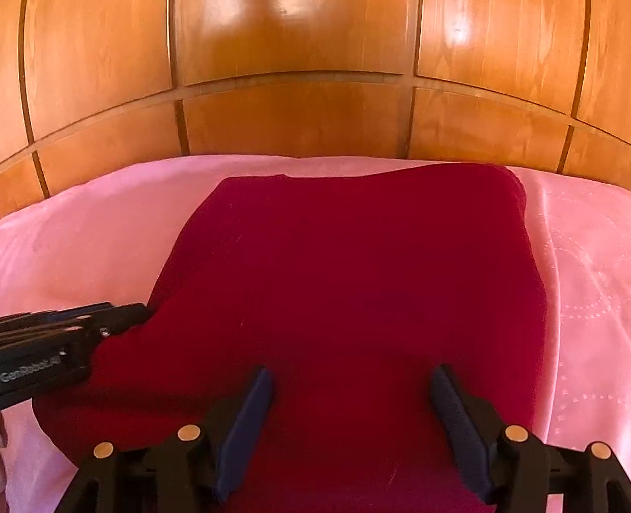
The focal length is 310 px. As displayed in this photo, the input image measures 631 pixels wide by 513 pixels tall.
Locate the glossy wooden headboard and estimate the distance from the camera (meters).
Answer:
[297, 57], 0.400 meters

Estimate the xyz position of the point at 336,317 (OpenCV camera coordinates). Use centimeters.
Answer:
(1.0, 3.1, 15.9)

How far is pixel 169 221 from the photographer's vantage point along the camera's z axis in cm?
32.8

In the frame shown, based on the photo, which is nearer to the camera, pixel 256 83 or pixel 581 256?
pixel 581 256

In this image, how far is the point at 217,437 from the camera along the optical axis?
76 millimetres

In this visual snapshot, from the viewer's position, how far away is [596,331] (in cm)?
18.4

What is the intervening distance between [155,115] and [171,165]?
10.8 cm

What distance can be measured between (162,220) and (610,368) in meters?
0.46

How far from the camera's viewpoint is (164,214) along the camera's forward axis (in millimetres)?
340

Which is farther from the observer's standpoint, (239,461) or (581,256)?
(581,256)

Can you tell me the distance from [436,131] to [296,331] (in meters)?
0.47

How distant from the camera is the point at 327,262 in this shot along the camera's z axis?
0.19m

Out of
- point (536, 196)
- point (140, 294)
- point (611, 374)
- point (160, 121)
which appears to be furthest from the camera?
point (160, 121)

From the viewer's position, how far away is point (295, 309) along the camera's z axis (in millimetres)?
167

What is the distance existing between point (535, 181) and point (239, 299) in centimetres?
46.3

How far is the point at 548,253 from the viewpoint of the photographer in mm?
261

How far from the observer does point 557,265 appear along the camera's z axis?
0.813 ft

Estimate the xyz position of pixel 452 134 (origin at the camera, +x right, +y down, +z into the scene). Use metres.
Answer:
(0.231, -0.221, 0.484)
